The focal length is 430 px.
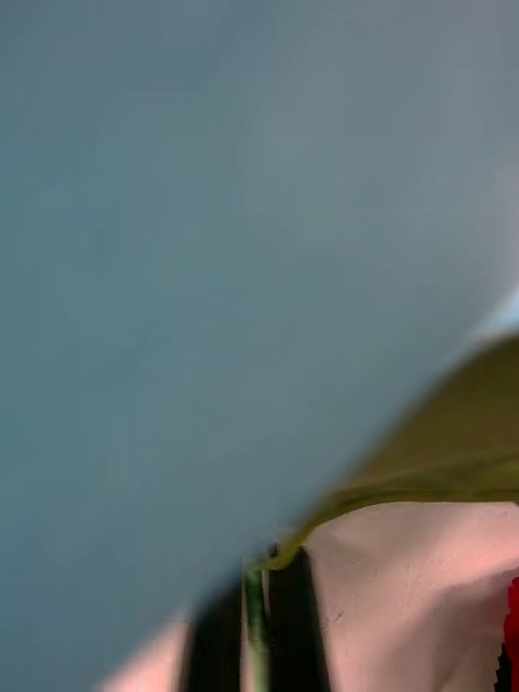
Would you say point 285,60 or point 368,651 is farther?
point 368,651

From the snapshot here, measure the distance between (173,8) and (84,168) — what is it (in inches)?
1.58

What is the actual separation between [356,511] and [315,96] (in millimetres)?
101

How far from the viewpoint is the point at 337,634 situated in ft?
0.376

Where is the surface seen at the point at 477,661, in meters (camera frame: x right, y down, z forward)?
(0.061, 0.088, 0.117)

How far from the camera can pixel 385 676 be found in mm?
117

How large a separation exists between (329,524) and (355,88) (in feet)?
0.347

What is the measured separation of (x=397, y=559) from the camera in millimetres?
112

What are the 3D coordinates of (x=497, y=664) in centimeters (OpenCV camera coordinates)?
(6.7, 8.9, 11.7)

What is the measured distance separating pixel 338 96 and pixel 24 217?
7.7cm

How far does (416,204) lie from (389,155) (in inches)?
0.53

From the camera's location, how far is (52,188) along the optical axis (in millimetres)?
94

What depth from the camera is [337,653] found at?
0.115 m

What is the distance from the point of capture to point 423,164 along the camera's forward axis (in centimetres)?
9.8

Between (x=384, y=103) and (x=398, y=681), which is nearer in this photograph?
(x=384, y=103)

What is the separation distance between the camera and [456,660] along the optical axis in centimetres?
11.7

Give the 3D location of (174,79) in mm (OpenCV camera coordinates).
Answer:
(-18, -58, 91)

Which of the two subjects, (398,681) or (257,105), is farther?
(398,681)

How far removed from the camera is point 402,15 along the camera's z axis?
9.5 centimetres

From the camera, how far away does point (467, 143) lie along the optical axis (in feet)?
0.321

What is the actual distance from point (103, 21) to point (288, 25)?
4.1 centimetres
